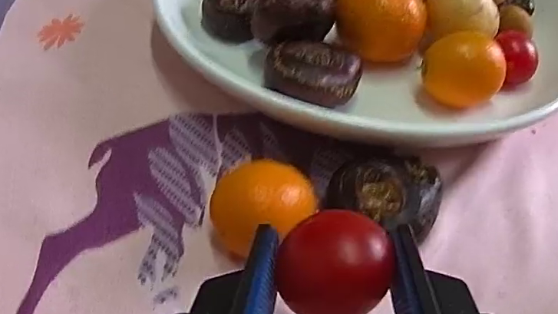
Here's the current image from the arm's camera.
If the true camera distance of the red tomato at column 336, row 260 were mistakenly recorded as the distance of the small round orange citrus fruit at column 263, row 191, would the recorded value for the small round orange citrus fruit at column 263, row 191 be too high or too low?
too low

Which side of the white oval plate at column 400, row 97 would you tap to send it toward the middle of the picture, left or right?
right

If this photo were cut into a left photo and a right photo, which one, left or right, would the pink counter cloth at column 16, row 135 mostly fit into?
left

